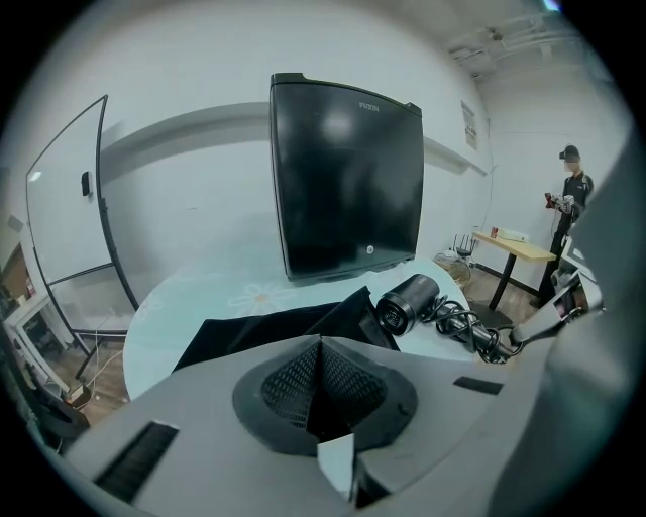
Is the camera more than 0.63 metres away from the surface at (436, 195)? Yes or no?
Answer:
yes
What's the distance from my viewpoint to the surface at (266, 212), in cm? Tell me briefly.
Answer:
From where the picture was taken, the surface at (266, 212) is about 82.4 centimetres away.
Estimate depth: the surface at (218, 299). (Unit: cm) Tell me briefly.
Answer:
From the viewpoint of this photo, the surface at (218, 299) is 32.5 centimetres away.
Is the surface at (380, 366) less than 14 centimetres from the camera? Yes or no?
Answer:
yes
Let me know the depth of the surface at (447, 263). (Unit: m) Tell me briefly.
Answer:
The surface at (447, 263) has a depth from the camera of 1.402 metres.
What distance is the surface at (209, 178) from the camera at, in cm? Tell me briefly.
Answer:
Looking through the camera, the surface at (209, 178) is about 65.5 centimetres away.
